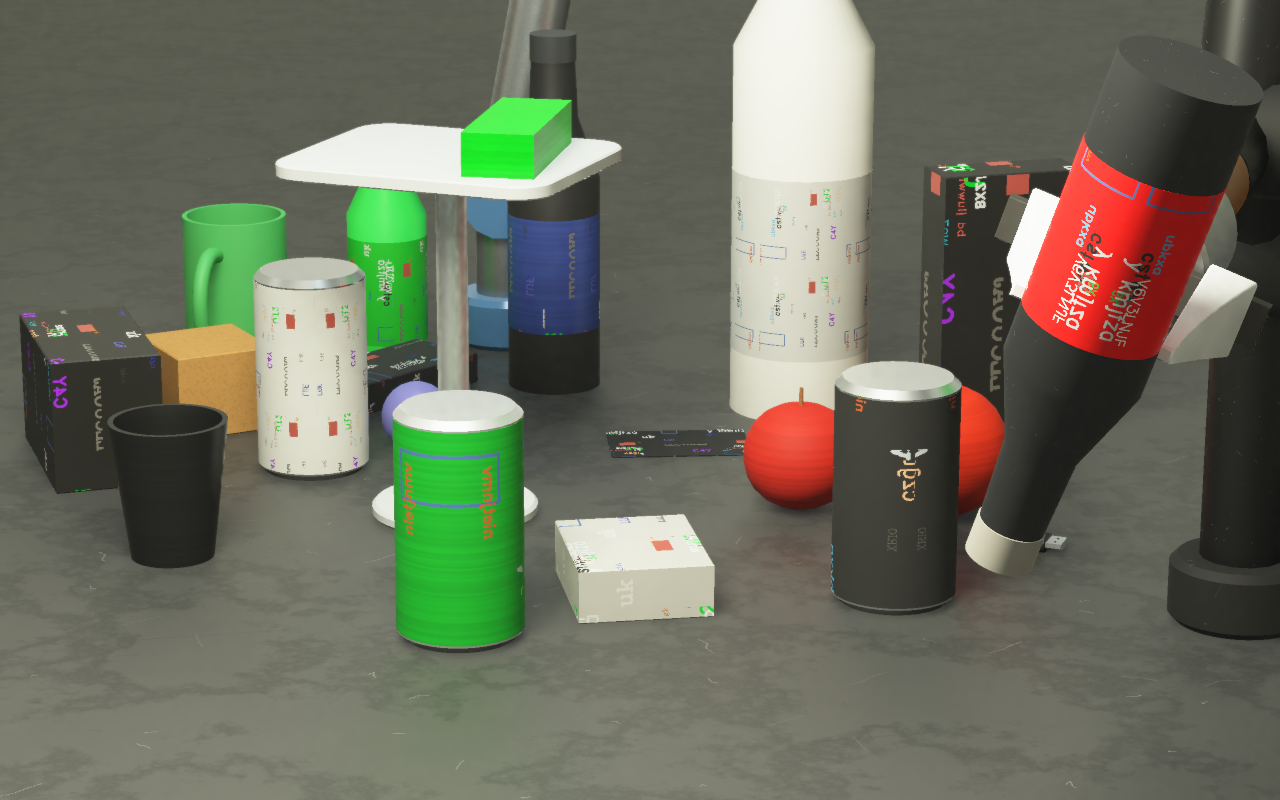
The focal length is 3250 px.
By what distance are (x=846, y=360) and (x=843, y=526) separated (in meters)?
0.36

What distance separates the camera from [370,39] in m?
3.43

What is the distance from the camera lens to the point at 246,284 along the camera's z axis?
2.12 meters

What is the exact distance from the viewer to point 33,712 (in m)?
1.56

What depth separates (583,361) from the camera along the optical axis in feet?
6.91

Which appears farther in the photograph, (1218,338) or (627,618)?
(627,618)

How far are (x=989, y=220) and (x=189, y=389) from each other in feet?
1.64

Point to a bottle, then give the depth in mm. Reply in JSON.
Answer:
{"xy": [555, 255], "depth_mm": 2079}

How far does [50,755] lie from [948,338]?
2.197ft

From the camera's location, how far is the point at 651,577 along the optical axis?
1.68 meters

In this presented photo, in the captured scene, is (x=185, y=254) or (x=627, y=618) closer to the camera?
(x=627, y=618)

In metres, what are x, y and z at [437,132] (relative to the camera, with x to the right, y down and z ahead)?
(-0.116, -0.154, 1.866)

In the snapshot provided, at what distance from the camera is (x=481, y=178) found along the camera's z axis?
1.74 m

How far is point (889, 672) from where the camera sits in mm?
1618

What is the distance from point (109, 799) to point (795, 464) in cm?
52.0

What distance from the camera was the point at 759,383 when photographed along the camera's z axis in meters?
2.04

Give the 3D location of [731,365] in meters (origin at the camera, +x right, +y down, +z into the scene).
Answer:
(0.058, -0.022, 2.069)

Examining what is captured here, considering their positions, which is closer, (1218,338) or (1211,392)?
(1218,338)
